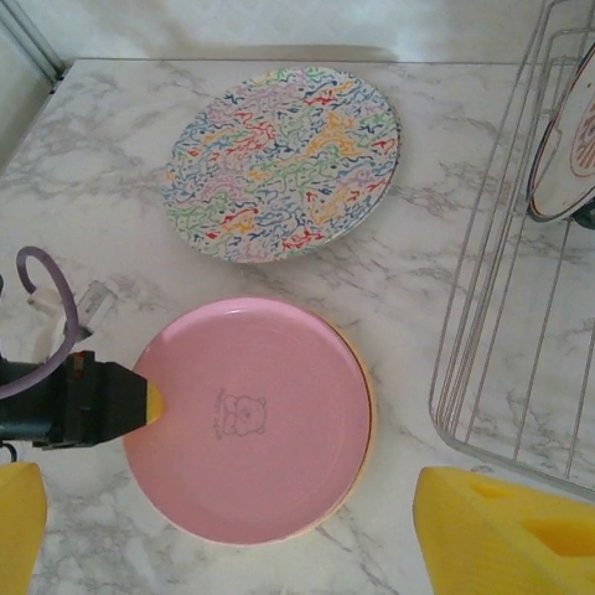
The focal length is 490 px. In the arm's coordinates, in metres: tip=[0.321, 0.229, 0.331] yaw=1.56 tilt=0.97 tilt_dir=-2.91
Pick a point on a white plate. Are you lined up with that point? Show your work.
White plate: pixel (586, 124)
Spot straight below the gripper: (376, 547)
Offset right in the image ≈ 0.200 m
Offset up in the image ≈ 0.282 m
Image right, in the arm's axes = (cos(yaw), sin(yaw)) = (cos(1.56), sin(1.56)) = (0.011, 1.000)
Image up, in the arm's axes = (-sin(yaw), cos(yaw)) = (-1.000, 0.011)
Move = offset right · image right + offset up · image up = 0.200 · (0.011, 1.000) + 0.282 · (-1.000, 0.011) = (-0.280, 0.203) m
Target = tip + move = (0.321, 0.229) + (-0.280, 0.203) = (0.041, 0.432) m
Distance to move = √((-0.280)² + 0.203²) = 0.346 m
Lined up (within 0.02 m)? 0.346 ≥ 0.02, so no
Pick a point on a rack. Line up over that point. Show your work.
Rack: pixel (487, 311)
Spot straight below the gripper: (376, 547)
Offset right in the image ≈ 0.111 m
Offset up in the image ≈ 0.171 m
Image right, in the arm's axes = (cos(yaw), sin(yaw)) = (cos(1.56), sin(1.56)) = (0.011, 1.000)
Image up, in the arm's axes = (-sin(yaw), cos(yaw)) = (-1.000, 0.011)
Move = offset right · image right + offset up · image up = 0.111 · (0.011, 1.000) + 0.171 · (-1.000, 0.011) = (-0.170, 0.113) m
Target = tip + move = (0.321, 0.229) + (-0.170, 0.113) = (0.151, 0.342) m
Distance to move = √((-0.170)² + 0.113²) = 0.204 m
Lined up already (within 0.02 m)? 0.204 ≥ 0.02, so no
